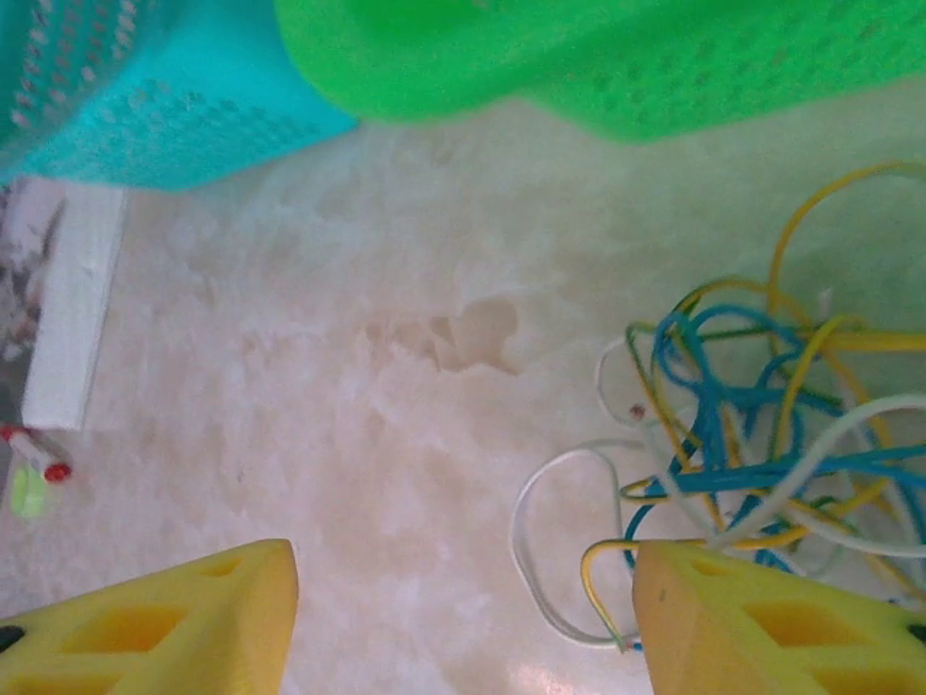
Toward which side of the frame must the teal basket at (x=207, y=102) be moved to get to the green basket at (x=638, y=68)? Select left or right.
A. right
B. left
A. right
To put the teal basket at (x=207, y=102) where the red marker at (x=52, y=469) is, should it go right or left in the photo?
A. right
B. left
B. left
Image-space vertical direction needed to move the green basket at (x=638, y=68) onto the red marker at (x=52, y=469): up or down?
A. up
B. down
B. down
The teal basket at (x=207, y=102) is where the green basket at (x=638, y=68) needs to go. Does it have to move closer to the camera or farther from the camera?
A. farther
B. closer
A. farther
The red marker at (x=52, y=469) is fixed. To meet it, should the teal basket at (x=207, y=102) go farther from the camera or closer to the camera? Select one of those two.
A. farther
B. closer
A. farther
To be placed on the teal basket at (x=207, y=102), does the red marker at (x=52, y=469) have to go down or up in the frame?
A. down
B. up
B. up
